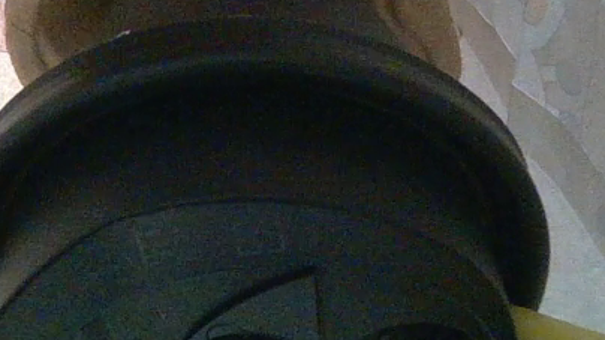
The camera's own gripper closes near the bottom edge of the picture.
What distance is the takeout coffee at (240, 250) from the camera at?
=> 6.1 cm
